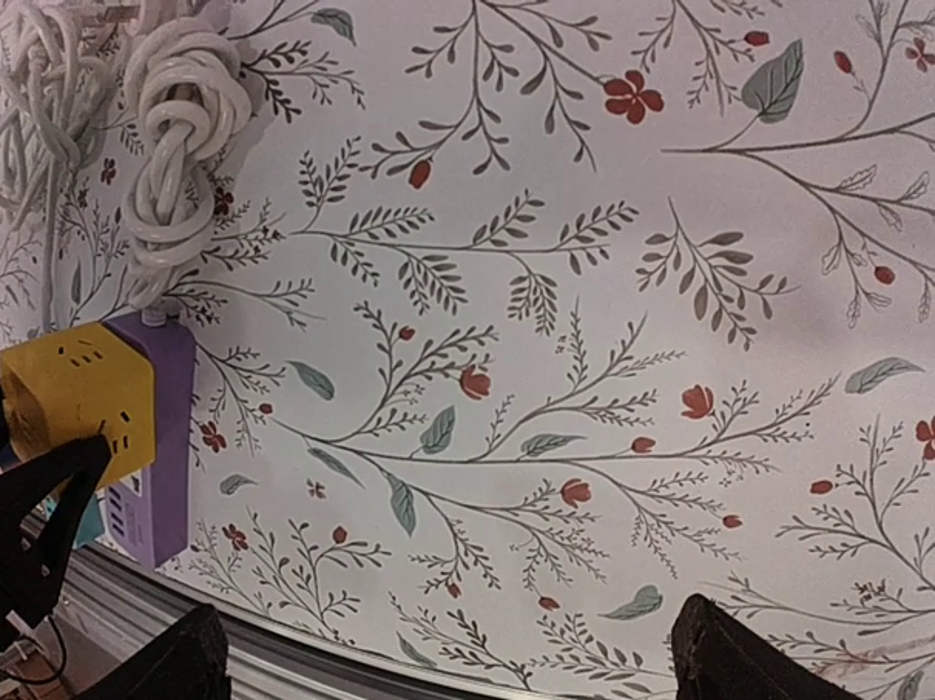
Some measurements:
the purple power strip left or right of hand	left
the purple power strip ahead of fingertips along the gripper's pointing direction	140 millimetres
shift to point the jaws at the yellow cube adapter	153 millimetres left and 4 millimetres up
remaining gripper advance to the yellow cube adapter	101 millimetres
